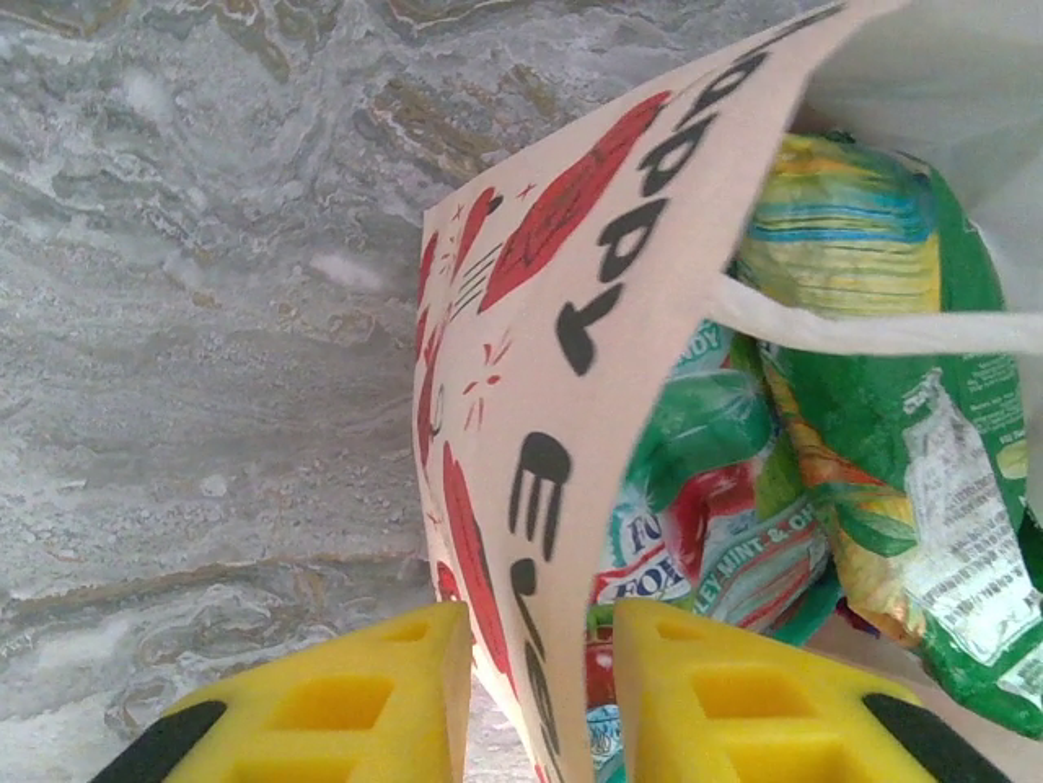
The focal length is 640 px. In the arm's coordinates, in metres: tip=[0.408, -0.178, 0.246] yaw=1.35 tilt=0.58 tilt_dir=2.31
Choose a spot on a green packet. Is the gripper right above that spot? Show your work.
Green packet: at (910, 550)
Where the gripper would land: (372, 476)
Error right in the image ~ 0.105 m
Error up in the image ~ -0.003 m
Image right, in the arm's axes = (cos(yaw), sin(yaw)) = (cos(1.35), sin(1.35)) = (0.219, 0.976)
Image up, in the arm's axes = (-sin(yaw), cos(yaw)) = (-0.976, 0.219)
Move = error right * image right + error up * image up = 0.105 * (0.219, 0.976) + (-0.003) * (-0.976, 0.219) = (0.026, 0.102) m
Goal = tip + move = (0.408, -0.178) + (0.026, 0.102) = (0.434, -0.076) m
Distance to move = sqrt(0.026**2 + 0.102**2) = 0.105 m
Lined up (within 0.02 m)? 0.105 >= 0.02, so no
